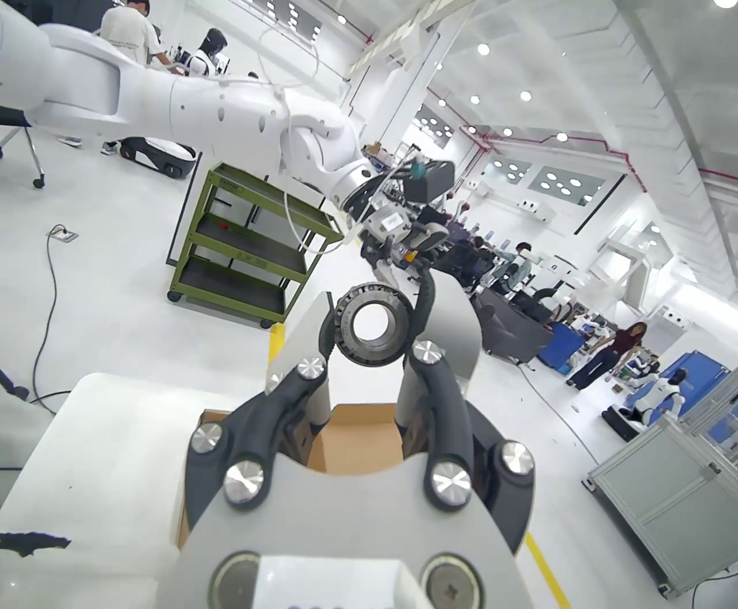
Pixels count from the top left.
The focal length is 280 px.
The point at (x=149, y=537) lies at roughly 0.34 m from the camera.
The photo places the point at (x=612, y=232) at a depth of 5.26 m.
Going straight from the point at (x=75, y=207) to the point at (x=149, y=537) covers 2.13 m.
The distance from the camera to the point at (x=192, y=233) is 1.28 m.
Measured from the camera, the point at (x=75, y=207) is 1.61 m away.
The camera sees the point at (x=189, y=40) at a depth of 4.75 m.
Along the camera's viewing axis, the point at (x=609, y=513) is 1.81 m out.
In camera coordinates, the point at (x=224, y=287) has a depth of 1.55 m.
